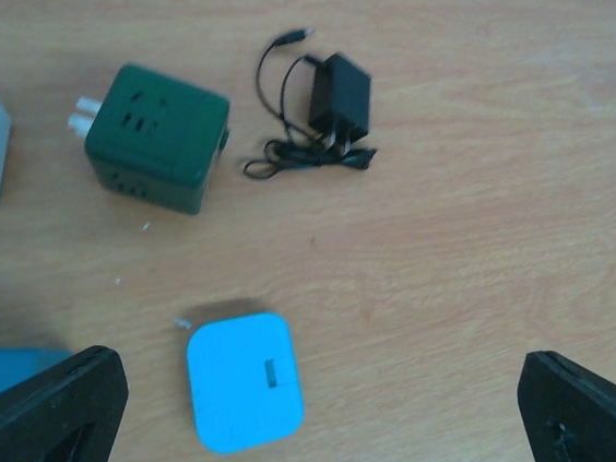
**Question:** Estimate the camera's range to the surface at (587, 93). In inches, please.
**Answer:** 15.1 in.

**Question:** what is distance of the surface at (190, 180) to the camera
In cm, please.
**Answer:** 21.3 cm.

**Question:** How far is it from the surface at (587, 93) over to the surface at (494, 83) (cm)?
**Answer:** 10.4 cm.

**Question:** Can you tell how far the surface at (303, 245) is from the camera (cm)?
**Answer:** 27.3 cm.

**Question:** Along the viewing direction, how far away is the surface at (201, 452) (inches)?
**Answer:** 8.9 in.

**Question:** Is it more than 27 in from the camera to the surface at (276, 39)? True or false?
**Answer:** False.

